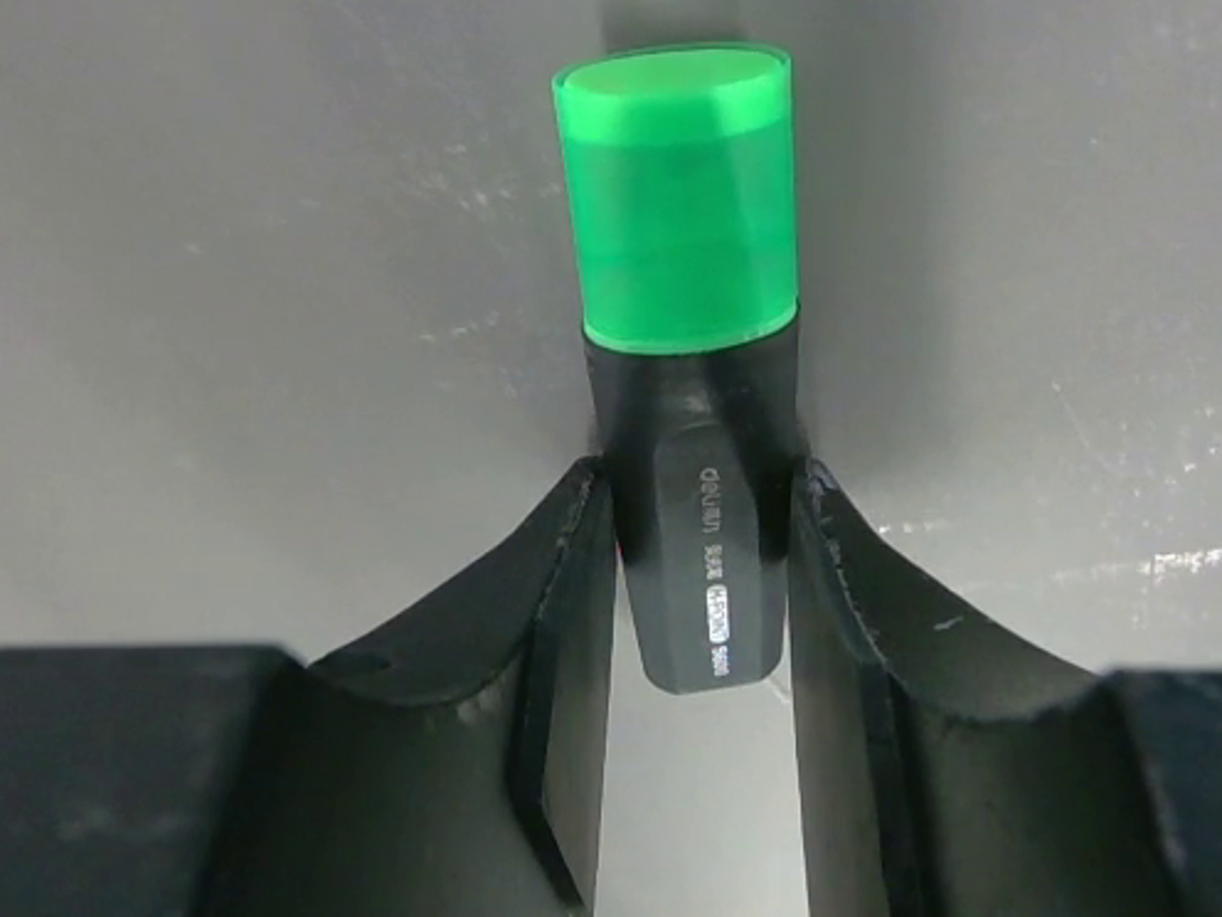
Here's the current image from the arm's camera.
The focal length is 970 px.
> Any idea how wide the green highlighter is? Tell me briefly.
The green highlighter: about 0.027 m.
> The green highlighter is how far from the camera? Tell me briefly.
About 0.101 m from the camera.
